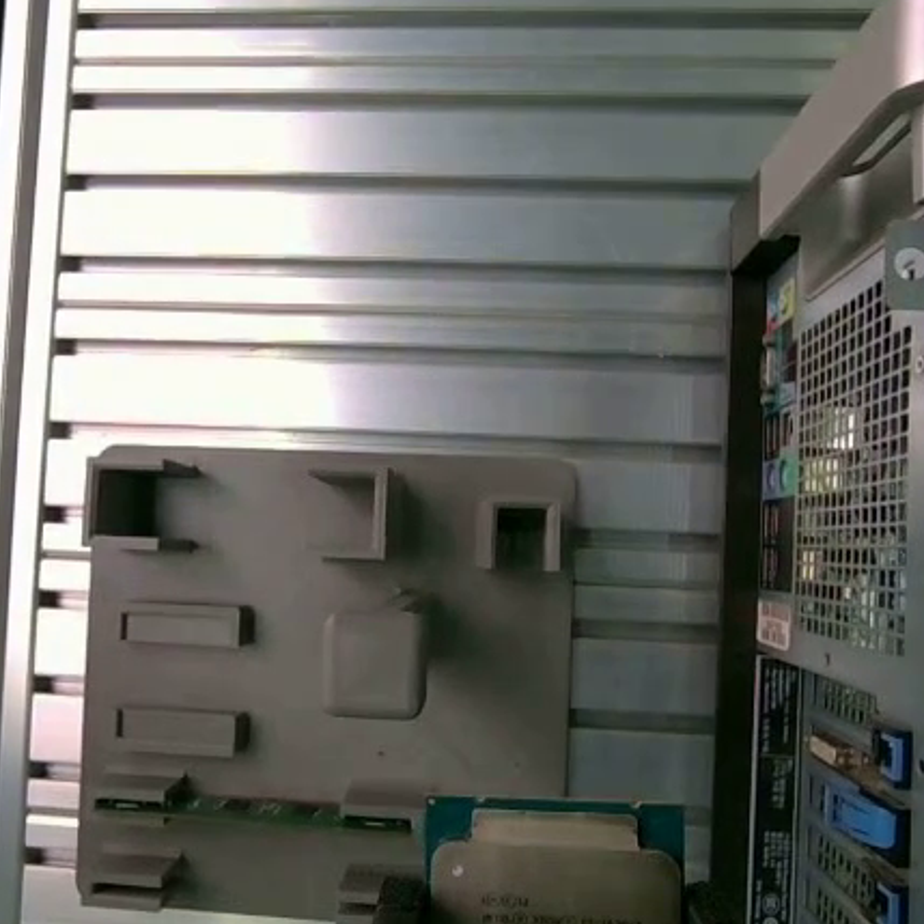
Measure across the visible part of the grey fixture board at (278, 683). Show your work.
Physical size ≈ 21.5 cm
Opposite edges: (86, 677), (566, 694)
Size in the image = √((566 - 86)² + (694 - 677)²) = 480 px
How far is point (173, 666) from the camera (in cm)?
38.1
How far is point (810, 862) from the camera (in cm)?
33.4
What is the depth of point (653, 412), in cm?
37.7
